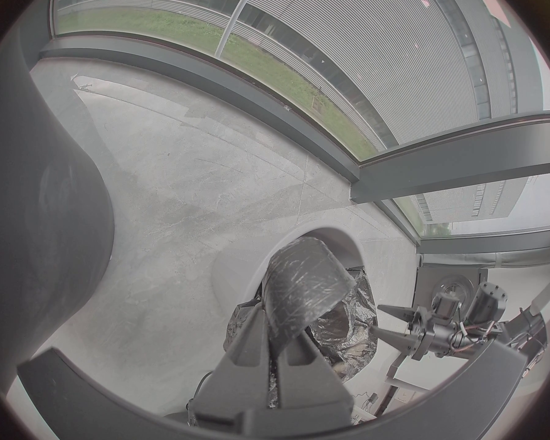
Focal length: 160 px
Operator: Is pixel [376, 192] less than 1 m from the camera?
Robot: yes
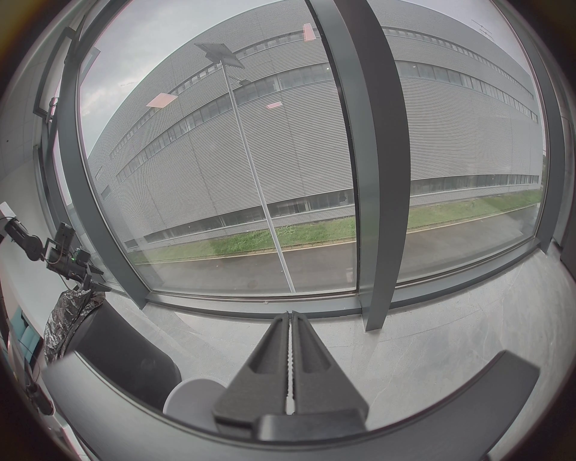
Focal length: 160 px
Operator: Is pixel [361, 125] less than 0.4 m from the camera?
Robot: yes
